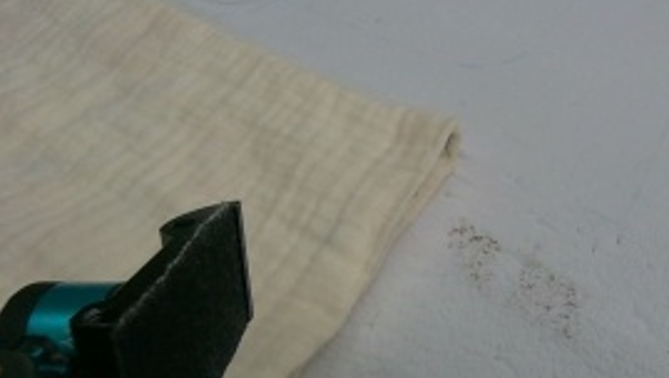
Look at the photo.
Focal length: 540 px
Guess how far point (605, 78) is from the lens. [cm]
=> 23.6 cm.
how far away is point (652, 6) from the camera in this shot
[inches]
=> 11.0 in.
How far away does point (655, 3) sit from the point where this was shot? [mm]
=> 280 mm.
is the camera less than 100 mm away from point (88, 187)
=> No.
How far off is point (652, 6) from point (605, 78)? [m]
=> 0.083 m.
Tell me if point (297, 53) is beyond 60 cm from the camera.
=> No.
